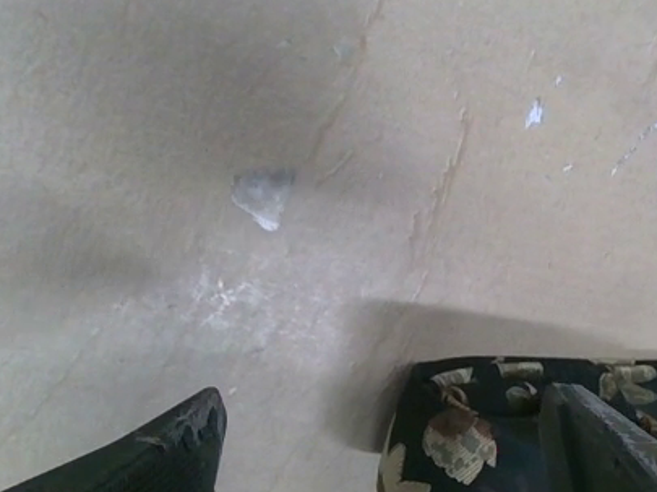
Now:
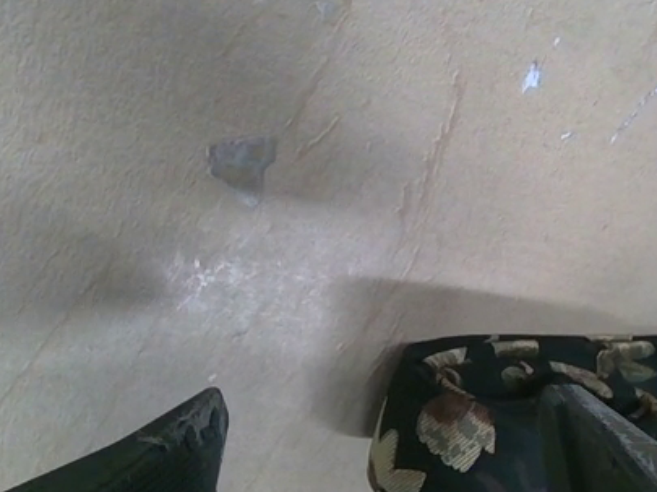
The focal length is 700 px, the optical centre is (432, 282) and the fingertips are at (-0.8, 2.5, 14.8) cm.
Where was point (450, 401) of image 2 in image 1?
[454, 417]
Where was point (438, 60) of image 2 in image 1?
[447, 98]
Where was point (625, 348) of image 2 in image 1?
[627, 371]
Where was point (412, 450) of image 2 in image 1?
[418, 463]
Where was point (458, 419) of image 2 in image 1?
[461, 434]
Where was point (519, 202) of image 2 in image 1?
[524, 230]
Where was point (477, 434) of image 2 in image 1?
[479, 448]
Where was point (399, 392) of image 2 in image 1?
[407, 408]
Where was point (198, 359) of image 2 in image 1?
[219, 374]
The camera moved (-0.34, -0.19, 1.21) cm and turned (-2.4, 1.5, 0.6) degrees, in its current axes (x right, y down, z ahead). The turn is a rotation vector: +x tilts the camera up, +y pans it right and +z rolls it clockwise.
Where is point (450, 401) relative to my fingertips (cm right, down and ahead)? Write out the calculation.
Same point in image 1: (454, 417)
Lens distortion: small
Corrected for the turn = (454, 417) rotated by (2.4, -1.5, -0.6) degrees = (437, 387)
Disparity in y = 387 − 401 = -14 px
Pixels from centre = 387 − 282 = 105 px
Depth = (focal length × move down − pixels from centre × move ahead) / disparity = (700 × (-0.19) − 105 × 1.21) / (-14) = (-133 − 127.05) / (-14) = -260.05 / (-14) = 18.6 cm
Right of the camera = (x − centre x) × depth / focal length = (450 − 432) × 18.6 / 700 = 0.5 cm
Down from the camera = (y − centre y) × depth / focal length = (401 − 282) × 18.6 / 700 = 3.2 cm
From the fingertips = (right, down, depth) − fingertips = (0.5, 3.2, 18.6) − (-0.8, 2.5, 14.8) = (1.3, 0.7, 3.8) cm
Would the fingertips close on that exact spot? no
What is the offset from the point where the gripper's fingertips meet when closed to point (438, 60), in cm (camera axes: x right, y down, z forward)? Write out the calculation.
Same point in image 1: (447, 98)
Lens distortion: small, but the shift is too small to rely on once the turn is undone
Estimated depth ≈ 18.1 cm
Right of the camera = (x − centre x) × depth / focal length = (438 − 432) × 18.1 / 700 = 0.2 cm
Down from the camera = (y − centre y) × depth / focal length = (60 − 282) × 18.1 / 700 = -5.7 cm
From the fingertips = (right, down, depth) − fingertips = (0.2, -5.7, 18.1) − (-0.8, 2.5, 14.8) = (1.0, -8.2, 3.3) cm
Would the fingertips close on that exact spot? no
